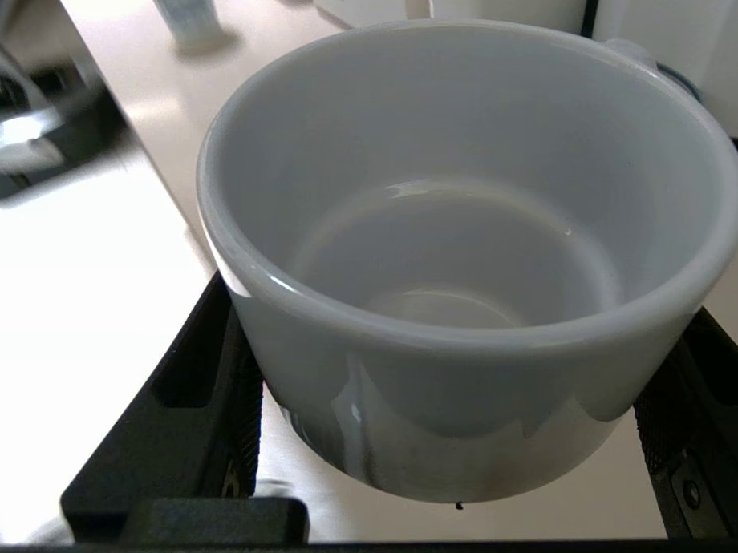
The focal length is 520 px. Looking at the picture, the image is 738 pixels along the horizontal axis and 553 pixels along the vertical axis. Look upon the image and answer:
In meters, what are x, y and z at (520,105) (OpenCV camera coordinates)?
(0.031, -0.035, 0.104)

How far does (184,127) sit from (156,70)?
0.139 meters

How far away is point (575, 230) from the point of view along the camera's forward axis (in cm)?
11.0

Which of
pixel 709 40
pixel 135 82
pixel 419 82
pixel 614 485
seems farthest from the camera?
pixel 135 82

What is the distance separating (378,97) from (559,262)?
0.171 feet

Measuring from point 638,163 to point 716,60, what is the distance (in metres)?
0.311

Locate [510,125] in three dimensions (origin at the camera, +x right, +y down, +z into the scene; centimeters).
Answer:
(2.9, -3.1, 10.7)

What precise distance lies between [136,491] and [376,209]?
7.4 cm

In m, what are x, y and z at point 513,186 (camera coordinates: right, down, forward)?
(0.032, -0.020, 0.115)

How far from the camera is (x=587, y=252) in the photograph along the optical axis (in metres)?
0.109

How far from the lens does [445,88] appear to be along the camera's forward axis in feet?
0.340

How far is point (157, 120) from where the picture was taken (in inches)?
20.17

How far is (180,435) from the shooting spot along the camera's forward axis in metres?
0.071

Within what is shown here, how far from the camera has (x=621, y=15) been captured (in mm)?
367

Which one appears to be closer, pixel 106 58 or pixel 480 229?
pixel 480 229

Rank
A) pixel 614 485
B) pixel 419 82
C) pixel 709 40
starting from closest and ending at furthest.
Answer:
pixel 419 82 < pixel 614 485 < pixel 709 40

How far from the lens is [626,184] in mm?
96

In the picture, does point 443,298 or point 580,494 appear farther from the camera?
point 580,494

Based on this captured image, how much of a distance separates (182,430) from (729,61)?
0.387 metres

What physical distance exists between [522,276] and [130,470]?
0.086m

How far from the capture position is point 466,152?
0.370 feet

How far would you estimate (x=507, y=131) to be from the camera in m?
0.107

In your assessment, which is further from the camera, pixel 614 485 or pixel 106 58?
pixel 106 58
